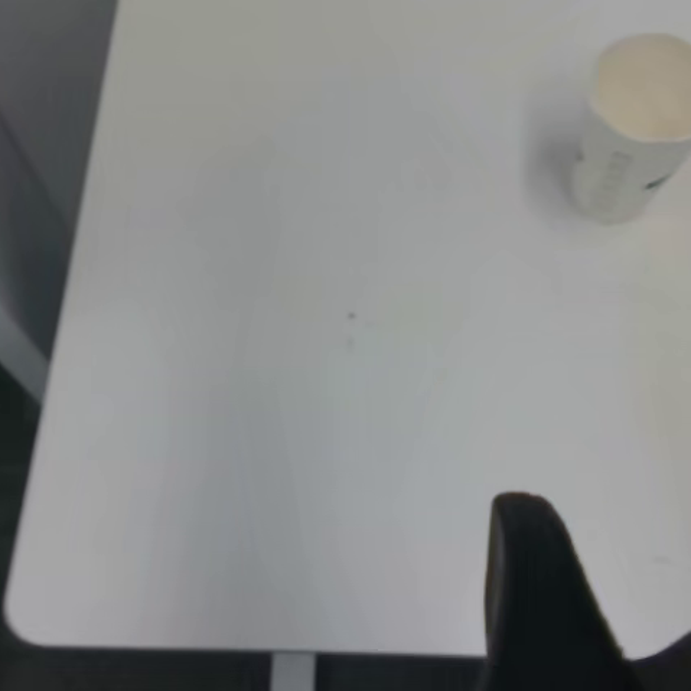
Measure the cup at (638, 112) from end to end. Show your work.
True size ≈ 12.6 cm
Edges: (574, 197), (690, 44)
Size in pixels = √((690 - 574)² + (197 - 44)²) = 192 px
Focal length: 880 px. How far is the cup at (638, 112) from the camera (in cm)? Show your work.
Depth = focal length × true size / size in pixels = 880 × 12.6 / 192 = 57.8 cm
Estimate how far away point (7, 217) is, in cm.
77.4
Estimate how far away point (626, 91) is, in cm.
61.5
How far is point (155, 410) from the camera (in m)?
0.626
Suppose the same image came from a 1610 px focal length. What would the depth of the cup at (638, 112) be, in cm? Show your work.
Depth = focal length × true size / size in pixels = 1610 × 12.6 / 192 = 105.7 cm
